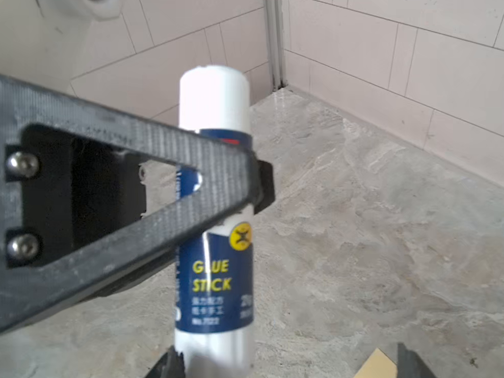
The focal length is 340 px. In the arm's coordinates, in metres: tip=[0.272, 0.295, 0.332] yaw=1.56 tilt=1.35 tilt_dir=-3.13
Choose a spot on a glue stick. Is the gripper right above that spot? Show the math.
Glue stick: pixel (216, 291)
Where the gripper would land: below the picture
Offset right in the picture ~ -0.020 m
Offset up in the picture ~ 0.017 m
Picture right, in the arm's axes = (cos(yaw), sin(yaw)) = (cos(1.56), sin(1.56)) = (0.011, 1.000)
Picture up, in the arm's axes = (-sin(yaw), cos(yaw)) = (-1.000, 0.011)
Move = offset right * picture right + offset up * picture up = -0.020 * (0.011, 1.000) + 0.017 * (-1.000, 0.011) = (-0.017, -0.020) m
New position = tip + move = (0.272, 0.295) + (-0.017, -0.020) = (0.255, 0.275) m
Length of the move = sqrt((-0.017)**2 + (-0.020)**2) = 0.026 m
Lined up (within 0.02 m)? 0.026 >= 0.02, so no
